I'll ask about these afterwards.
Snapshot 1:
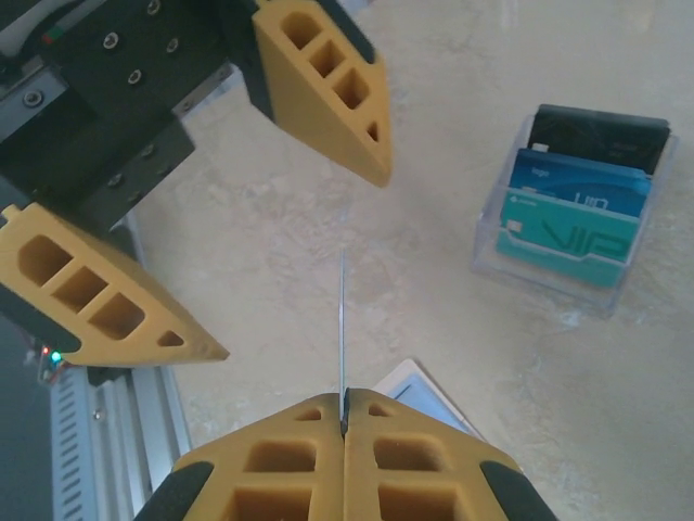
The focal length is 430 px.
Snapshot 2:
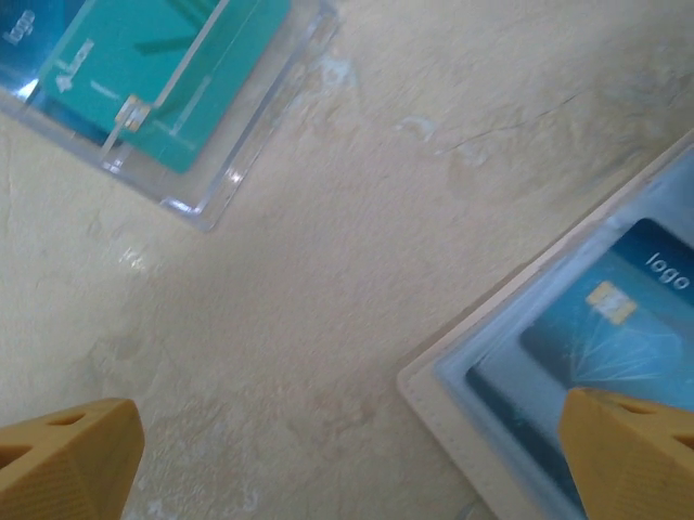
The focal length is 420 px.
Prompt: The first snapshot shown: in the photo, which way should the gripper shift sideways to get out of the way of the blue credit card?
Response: left

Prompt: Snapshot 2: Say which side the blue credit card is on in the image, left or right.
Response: right

